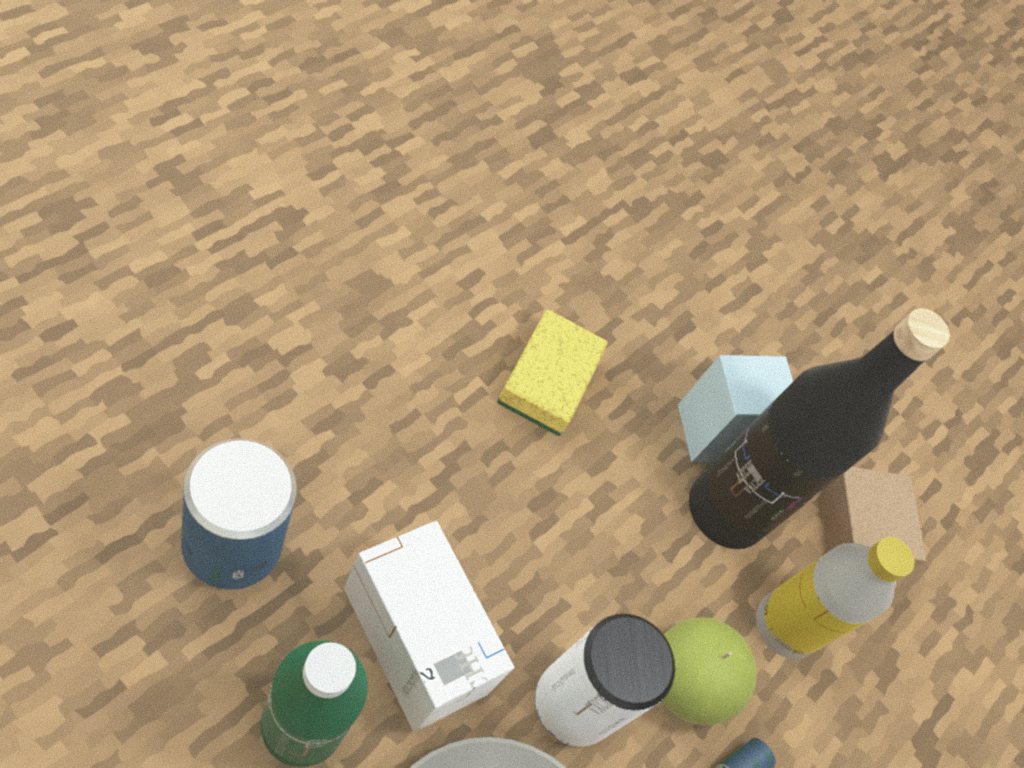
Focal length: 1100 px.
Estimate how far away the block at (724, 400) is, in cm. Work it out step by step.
Actual size ~ 10.5 cm
Edges: (686, 439), (768, 356)
Apparent size = sqrt((768 - 686)**2 + (439 - 356)**2) = 117 px
Depth = focal length * actual size / apparent size = 1100 * 10.5 / 117 = 98.7 cm
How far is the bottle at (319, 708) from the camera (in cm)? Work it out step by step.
Actual size ~ 5.6 cm
Edges: (274, 678), (349, 728)
Apparent size = sqrt((349 - 274)**2 + (728 - 678)**2) = 90 px
Depth = focal length * actual size / apparent size = 1100 * 5.6 / 90 = 68.4 cm
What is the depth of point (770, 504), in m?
0.870
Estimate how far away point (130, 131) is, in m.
0.990
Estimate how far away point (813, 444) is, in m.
0.794
